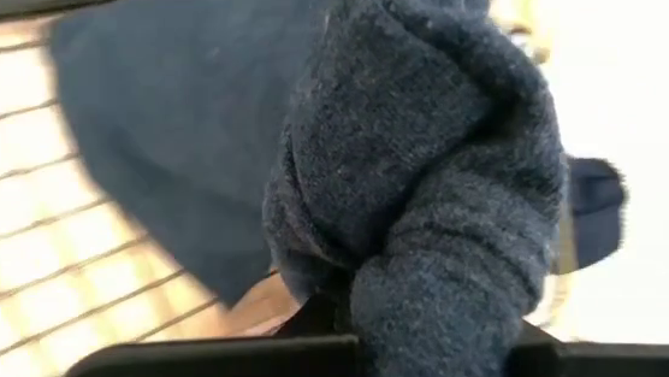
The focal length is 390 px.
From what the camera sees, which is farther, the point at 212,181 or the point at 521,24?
the point at 521,24

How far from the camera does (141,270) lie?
8.59 inches

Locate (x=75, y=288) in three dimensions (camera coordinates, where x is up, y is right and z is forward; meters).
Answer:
(-0.052, -0.135, 0.207)

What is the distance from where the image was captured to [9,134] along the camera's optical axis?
19.0cm

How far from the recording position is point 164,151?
21.1 cm

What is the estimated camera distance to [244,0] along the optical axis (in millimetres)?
209

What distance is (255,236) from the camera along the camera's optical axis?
0.22 metres

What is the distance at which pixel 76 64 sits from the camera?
19.4 cm

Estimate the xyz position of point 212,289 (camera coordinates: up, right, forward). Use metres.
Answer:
(-0.059, -0.071, 0.229)

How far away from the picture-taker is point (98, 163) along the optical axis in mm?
204

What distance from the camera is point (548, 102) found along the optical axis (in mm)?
68

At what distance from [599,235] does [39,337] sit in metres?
0.32

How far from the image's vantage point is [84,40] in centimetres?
19.4

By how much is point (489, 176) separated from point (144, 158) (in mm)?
190

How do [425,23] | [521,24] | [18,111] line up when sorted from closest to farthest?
[425,23]
[18,111]
[521,24]

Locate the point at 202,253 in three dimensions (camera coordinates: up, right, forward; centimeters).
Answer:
(-3.6, -7.3, 22.0)

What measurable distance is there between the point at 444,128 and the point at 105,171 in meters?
0.19

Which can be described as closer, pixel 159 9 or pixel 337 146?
pixel 337 146

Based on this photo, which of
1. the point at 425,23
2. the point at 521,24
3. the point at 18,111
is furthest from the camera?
the point at 521,24

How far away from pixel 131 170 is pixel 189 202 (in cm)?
3.3

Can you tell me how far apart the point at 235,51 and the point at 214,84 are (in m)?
0.02

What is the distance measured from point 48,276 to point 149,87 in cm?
10.9

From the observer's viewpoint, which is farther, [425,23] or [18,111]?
[18,111]
